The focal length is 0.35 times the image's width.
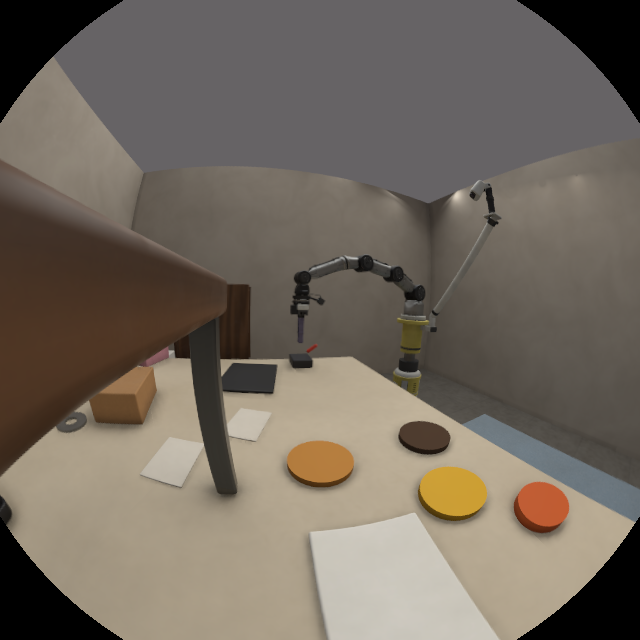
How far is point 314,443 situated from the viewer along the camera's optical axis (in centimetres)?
36.7

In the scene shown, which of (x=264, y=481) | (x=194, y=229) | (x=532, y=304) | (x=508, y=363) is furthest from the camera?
(x=194, y=229)

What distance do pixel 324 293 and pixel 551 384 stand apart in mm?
2590

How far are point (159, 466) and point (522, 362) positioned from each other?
2.607 meters

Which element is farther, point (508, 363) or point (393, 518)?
point (508, 363)

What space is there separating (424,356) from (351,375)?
2717 millimetres

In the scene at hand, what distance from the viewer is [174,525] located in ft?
0.496

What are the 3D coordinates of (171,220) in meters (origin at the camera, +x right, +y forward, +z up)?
(-1.651, 1.969, 1.106)

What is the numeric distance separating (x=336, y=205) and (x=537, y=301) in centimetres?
243.2

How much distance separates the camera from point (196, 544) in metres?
0.136

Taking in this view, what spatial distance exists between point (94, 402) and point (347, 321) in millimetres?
2515

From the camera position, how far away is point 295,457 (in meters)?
0.324

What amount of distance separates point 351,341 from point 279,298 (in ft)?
3.274

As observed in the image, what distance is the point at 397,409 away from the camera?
52.2 centimetres

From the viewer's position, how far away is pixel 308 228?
2.412 metres

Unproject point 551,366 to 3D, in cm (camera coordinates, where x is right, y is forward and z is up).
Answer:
(207.8, 123.4, -41.7)

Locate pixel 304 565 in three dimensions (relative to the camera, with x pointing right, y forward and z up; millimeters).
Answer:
(-16, 136, -258)

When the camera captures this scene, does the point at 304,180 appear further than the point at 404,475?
Yes

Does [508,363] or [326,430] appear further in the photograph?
[508,363]

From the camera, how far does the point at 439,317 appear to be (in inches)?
110.20

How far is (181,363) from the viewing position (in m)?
0.771

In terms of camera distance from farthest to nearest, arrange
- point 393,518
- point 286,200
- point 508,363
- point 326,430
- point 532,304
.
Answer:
point 286,200
point 508,363
point 532,304
point 326,430
point 393,518

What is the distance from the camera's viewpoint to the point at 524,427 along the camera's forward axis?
1215mm
